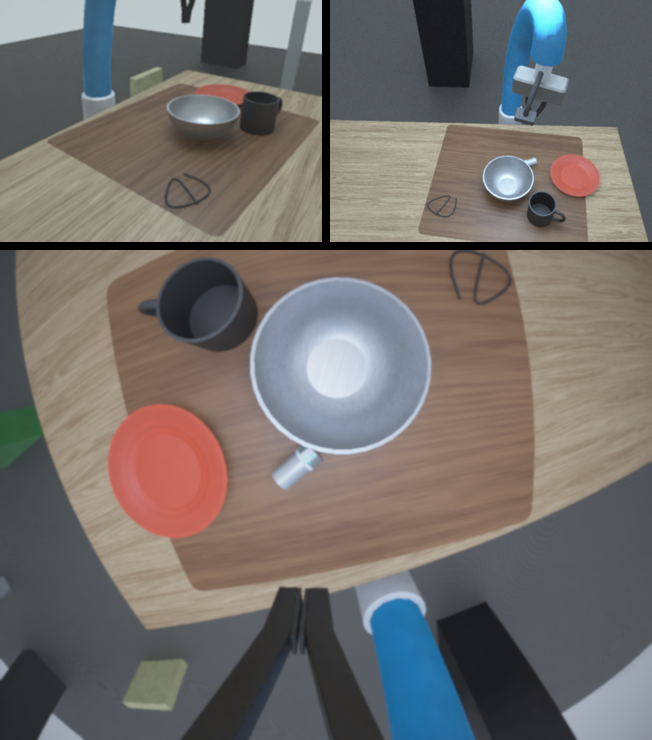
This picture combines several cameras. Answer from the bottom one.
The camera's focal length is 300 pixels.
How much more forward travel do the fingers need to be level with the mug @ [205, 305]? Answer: ~21.0 cm
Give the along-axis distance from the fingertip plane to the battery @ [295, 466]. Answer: ~19.8 cm
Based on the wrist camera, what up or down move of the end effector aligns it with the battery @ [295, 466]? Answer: up: 0.5 cm
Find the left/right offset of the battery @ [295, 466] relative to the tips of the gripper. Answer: left: 2.4 cm
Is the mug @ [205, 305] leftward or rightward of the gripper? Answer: left
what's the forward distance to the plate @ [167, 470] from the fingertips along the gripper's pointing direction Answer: ~21.0 cm
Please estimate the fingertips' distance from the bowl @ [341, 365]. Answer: ~24.6 cm
